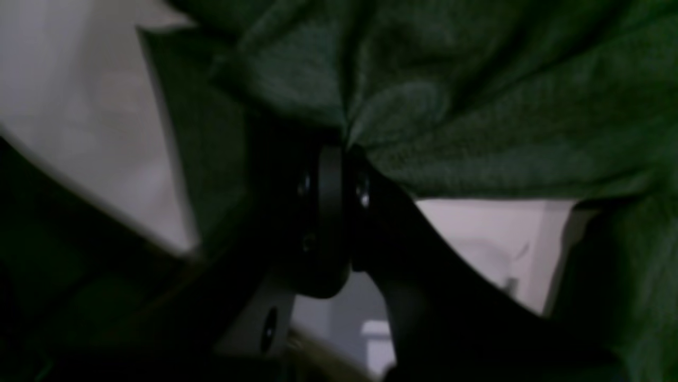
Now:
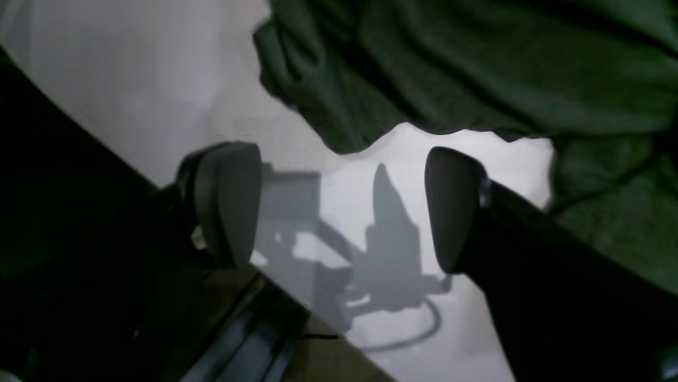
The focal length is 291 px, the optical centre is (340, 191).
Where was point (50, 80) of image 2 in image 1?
out of view
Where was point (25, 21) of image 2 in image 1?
out of view
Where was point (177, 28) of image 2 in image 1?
out of view
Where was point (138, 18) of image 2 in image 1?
out of view
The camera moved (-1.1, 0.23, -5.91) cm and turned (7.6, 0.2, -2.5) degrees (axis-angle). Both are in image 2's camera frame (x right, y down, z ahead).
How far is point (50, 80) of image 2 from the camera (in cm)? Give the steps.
Same point in image 1: out of view, so can't triangulate
Depth by eye ~ 19.2 cm
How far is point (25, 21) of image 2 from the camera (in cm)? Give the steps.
Same point in image 1: out of view, so can't triangulate
Depth by eye ~ 18.6 cm
